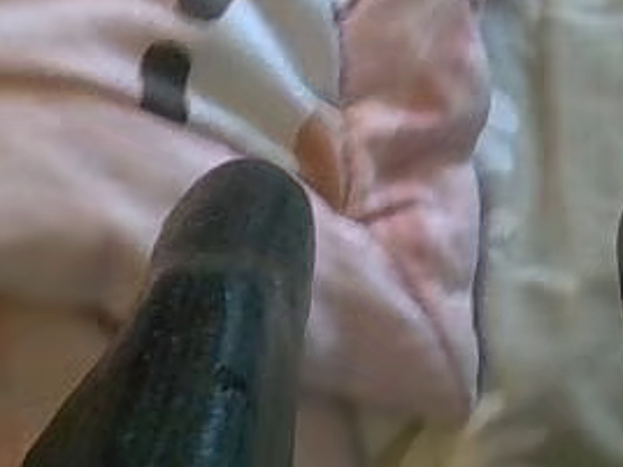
The distance between the lens and the surface at column 147, row 305 is 7.6 centimetres.
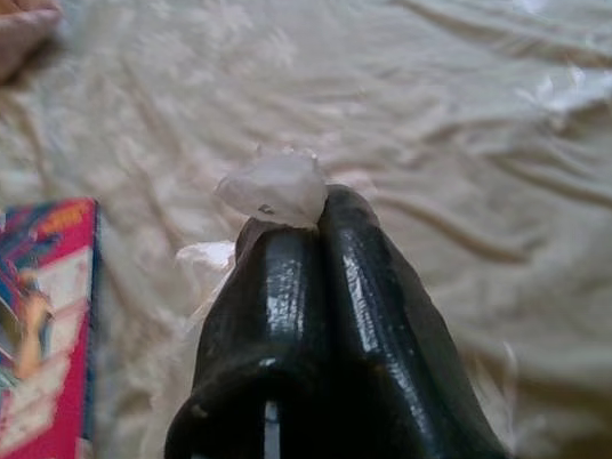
The distance between the lens and the surface at column 316, row 77 is 50.0 centimetres.
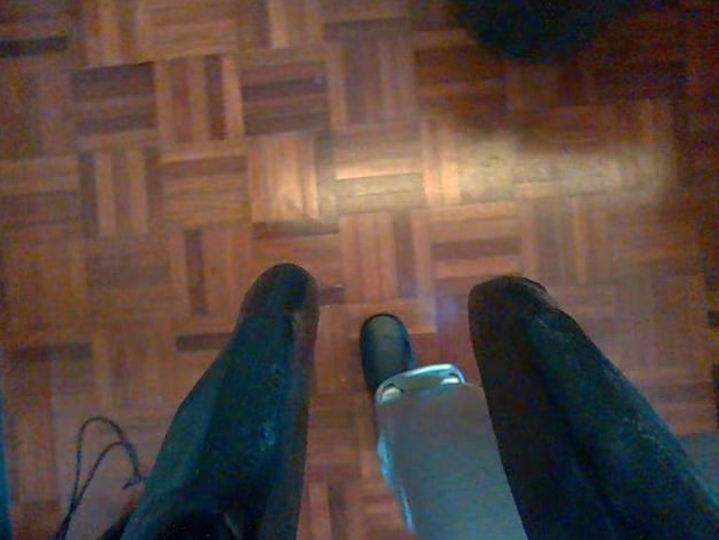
The distance between the lens and the surface at column 120, row 133 is 67.7 centimetres.
